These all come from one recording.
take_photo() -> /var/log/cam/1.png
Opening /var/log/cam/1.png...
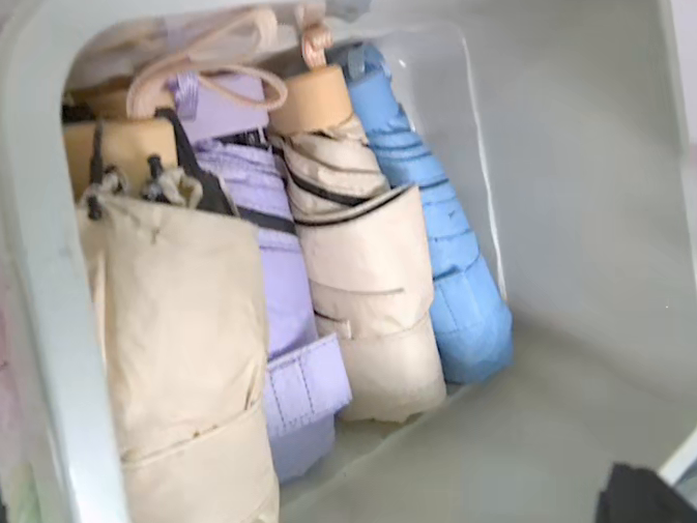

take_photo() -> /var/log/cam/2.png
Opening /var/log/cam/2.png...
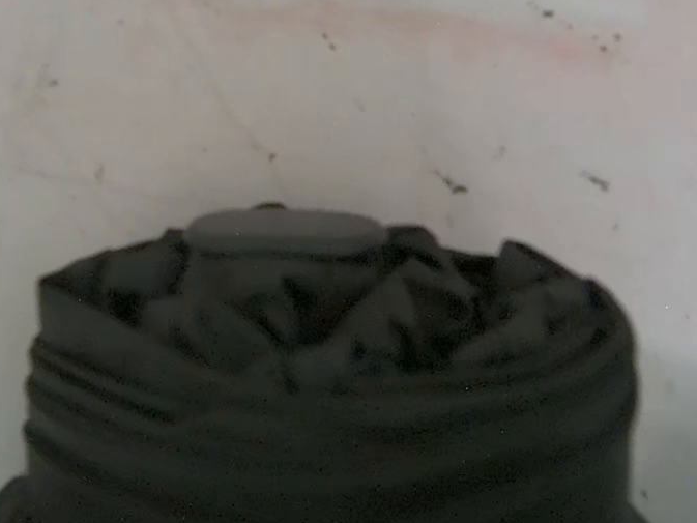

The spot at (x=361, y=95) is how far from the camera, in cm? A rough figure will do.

9 centimeters

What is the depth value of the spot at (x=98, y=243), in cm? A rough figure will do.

9 centimeters

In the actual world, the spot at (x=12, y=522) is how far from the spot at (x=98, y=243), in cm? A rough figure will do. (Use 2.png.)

3 centimeters

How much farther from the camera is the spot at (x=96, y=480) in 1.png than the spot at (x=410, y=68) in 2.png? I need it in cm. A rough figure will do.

6 centimeters

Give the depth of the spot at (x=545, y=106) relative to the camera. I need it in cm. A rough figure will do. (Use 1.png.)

36 centimeters

